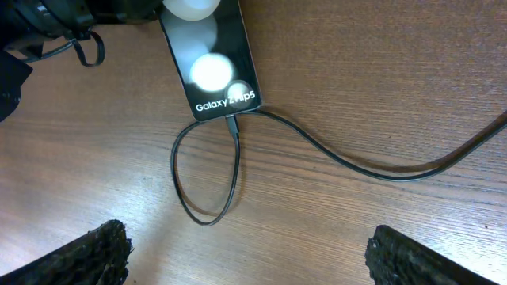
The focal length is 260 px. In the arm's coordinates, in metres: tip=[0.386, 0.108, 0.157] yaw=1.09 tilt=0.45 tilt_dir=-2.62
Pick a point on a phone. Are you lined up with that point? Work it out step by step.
Phone: pixel (203, 27)
Where the gripper would land: (316, 148)
Error right in the picture ~ -0.104 m
Error up in the picture ~ 0.110 m
Picture right, in the arm's axes = (cos(yaw), sin(yaw)) = (cos(1.09), sin(1.09)) = (0.462, 0.887)
Picture up, in the arm's axes = (-sin(yaw), cos(yaw)) = (-0.887, 0.462)
Move = error right * picture right + error up * picture up = -0.104 * (0.462, 0.887) + 0.110 * (-0.887, 0.462) = (-0.146, -0.041) m
Goal = tip + move = (0.386, 0.108) + (-0.146, -0.041) = (0.240, 0.067) m
Distance to move = sqrt((-0.146)**2 + (-0.041)**2) = 0.152 m
Lined up (within 0.02 m)? 0.152 >= 0.02, so no
